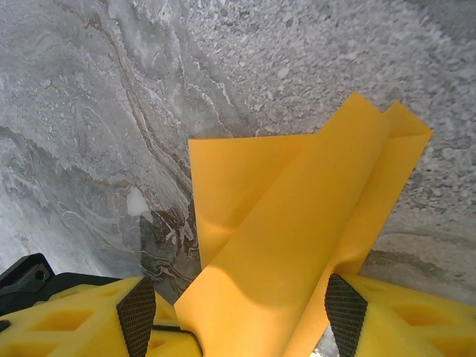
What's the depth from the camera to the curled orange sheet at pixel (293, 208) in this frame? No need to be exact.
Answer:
~8 cm.
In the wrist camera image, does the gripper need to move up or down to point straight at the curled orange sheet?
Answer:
Up.
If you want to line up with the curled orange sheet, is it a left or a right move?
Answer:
Right.
